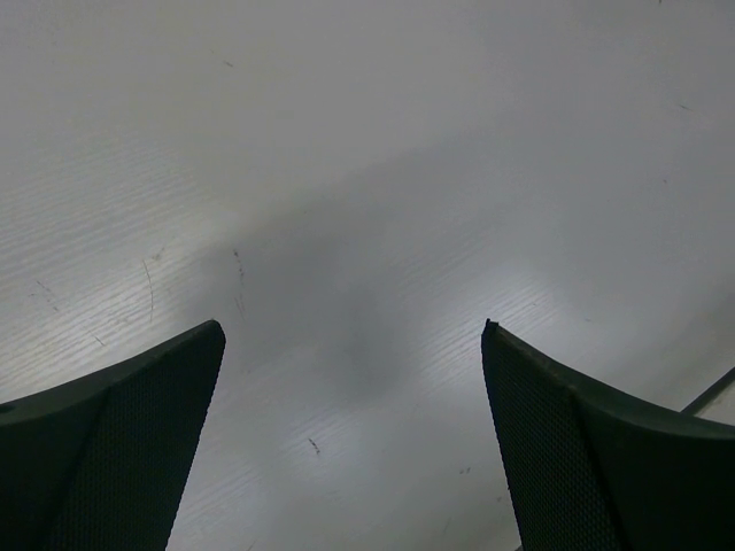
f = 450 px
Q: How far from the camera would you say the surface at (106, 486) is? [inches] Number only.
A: 3.3
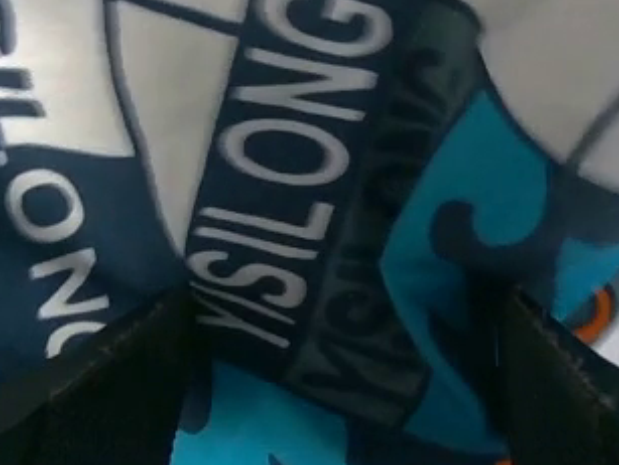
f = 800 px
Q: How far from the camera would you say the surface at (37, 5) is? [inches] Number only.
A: 4.7
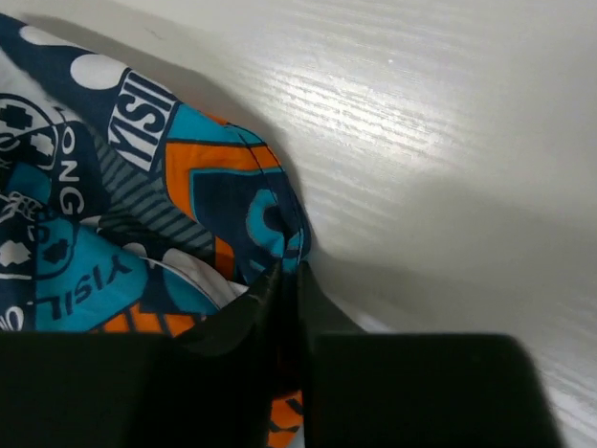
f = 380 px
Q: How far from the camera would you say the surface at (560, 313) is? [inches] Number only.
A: 4.5
